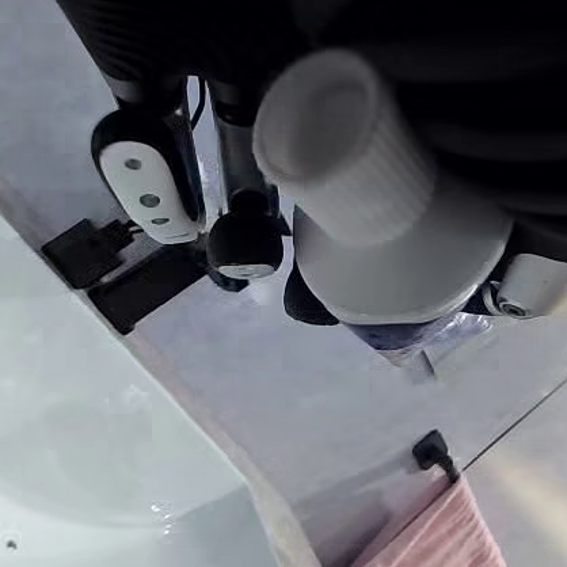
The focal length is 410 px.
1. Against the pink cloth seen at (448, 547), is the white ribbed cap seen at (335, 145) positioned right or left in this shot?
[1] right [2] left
2
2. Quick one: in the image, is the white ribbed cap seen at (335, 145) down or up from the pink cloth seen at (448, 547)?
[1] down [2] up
2
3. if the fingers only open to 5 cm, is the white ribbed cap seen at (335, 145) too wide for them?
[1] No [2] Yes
1
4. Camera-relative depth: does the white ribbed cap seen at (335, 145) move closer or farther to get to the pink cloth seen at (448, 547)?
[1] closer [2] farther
2
